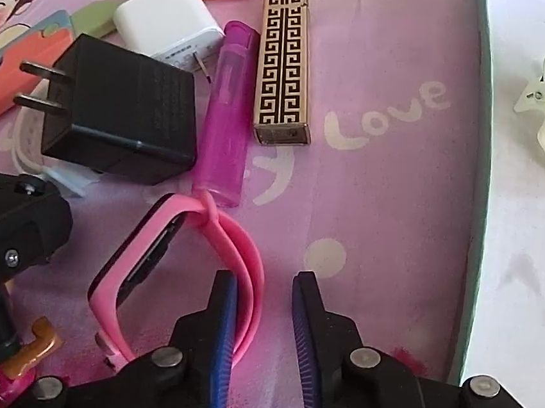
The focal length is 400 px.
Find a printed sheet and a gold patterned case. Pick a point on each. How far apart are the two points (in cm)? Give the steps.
Printed sheet: at (382, 48), depth: about 16.4 cm
Gold patterned case: at (283, 67), depth: about 15.1 cm
Offset in the image plane: about 4.8 cm
Depth offset = 16.4 - 15.1 = 1.3 cm
Total distance = sqrt(offset in the image plane^2 + depth offset^2) = sqrt(4.8^2 + 1.3^2) = 5.0 cm
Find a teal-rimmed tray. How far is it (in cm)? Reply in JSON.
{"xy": [491, 112], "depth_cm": 10.9}
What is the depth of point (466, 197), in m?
0.131
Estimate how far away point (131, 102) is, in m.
0.123
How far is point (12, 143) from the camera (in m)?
0.170
